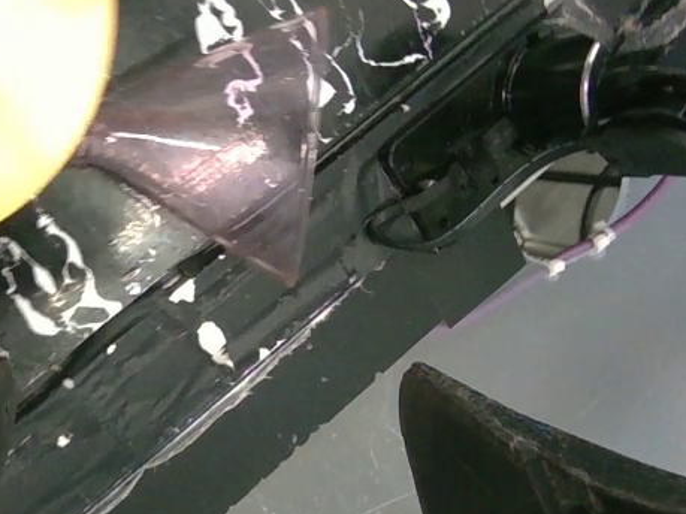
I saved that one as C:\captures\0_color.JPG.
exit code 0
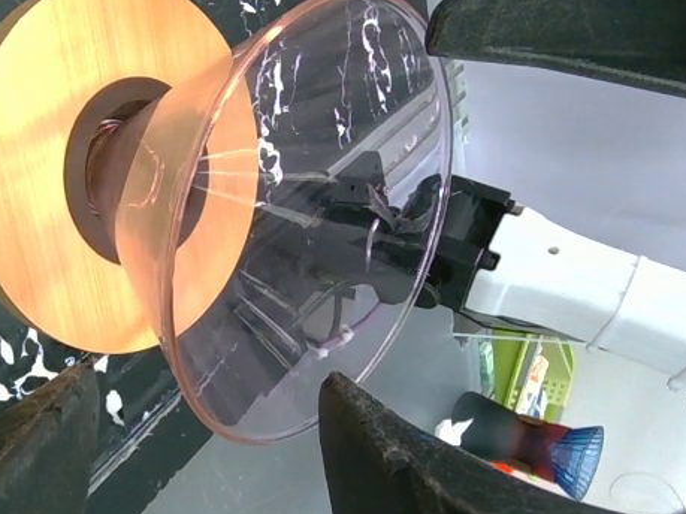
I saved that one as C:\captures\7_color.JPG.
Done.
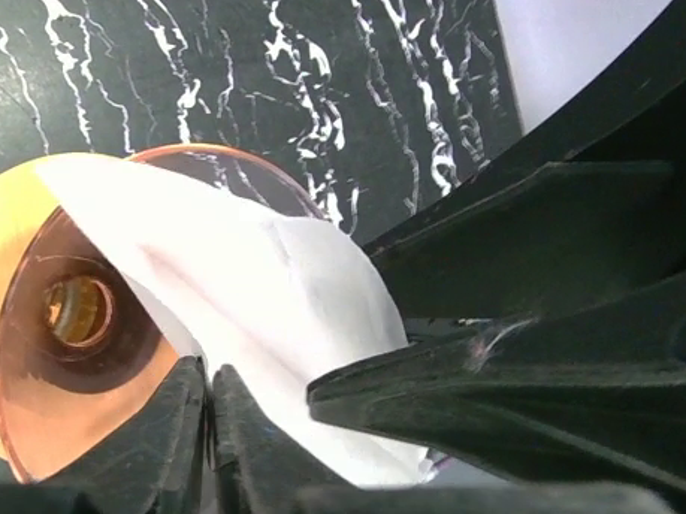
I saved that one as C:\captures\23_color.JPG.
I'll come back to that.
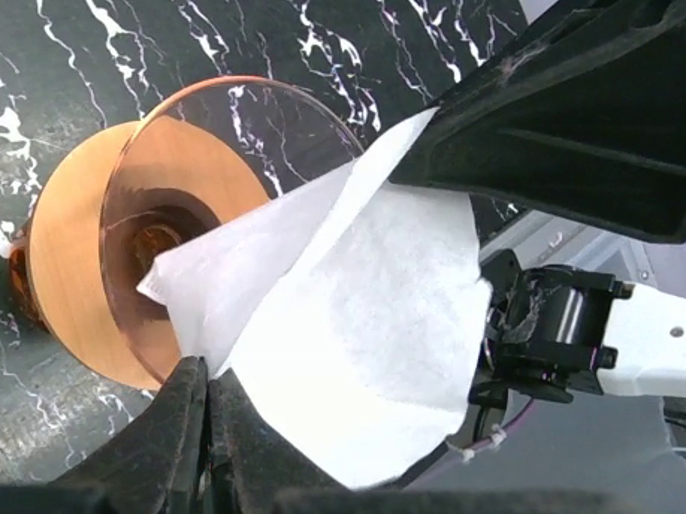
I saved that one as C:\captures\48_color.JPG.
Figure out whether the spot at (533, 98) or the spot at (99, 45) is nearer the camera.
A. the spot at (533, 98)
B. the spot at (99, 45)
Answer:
A
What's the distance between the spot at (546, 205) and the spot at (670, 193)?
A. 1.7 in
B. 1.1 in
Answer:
B
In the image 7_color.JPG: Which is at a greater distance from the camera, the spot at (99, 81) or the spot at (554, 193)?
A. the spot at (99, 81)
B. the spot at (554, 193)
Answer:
B
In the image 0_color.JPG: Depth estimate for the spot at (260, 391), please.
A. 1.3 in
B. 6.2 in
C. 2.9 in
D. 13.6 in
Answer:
D
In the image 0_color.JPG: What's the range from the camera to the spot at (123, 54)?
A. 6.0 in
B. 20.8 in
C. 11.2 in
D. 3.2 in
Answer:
C
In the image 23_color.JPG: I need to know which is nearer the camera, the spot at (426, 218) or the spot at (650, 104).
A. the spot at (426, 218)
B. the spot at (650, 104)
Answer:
B
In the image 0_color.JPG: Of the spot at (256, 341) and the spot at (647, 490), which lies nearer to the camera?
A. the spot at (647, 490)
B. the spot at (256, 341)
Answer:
A
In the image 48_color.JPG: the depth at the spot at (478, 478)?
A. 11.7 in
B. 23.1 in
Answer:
B
